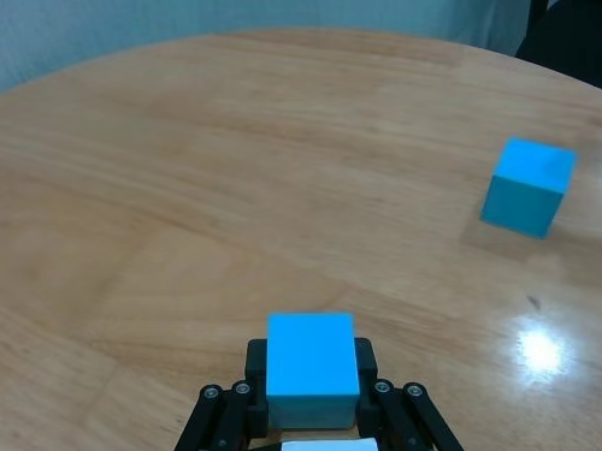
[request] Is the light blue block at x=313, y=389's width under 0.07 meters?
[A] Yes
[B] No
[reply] A
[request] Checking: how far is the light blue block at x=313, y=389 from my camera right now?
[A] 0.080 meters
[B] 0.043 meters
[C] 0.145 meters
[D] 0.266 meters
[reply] C
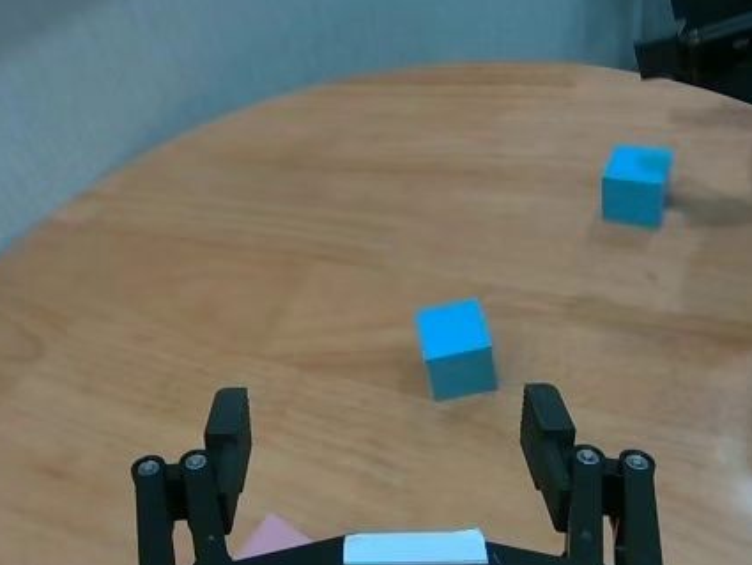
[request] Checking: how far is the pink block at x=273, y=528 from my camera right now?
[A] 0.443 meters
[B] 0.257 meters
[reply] B
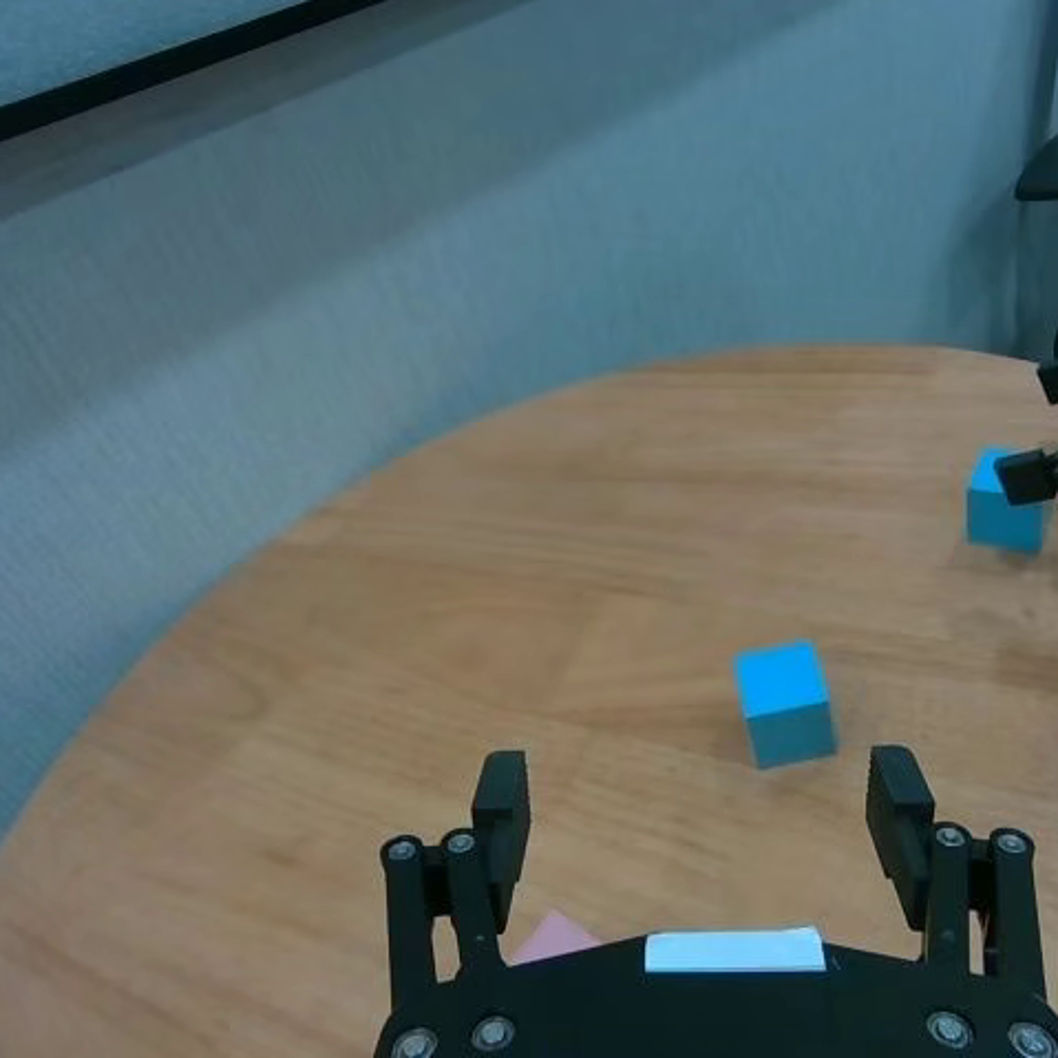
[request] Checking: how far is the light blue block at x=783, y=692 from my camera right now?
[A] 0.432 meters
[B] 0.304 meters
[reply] B
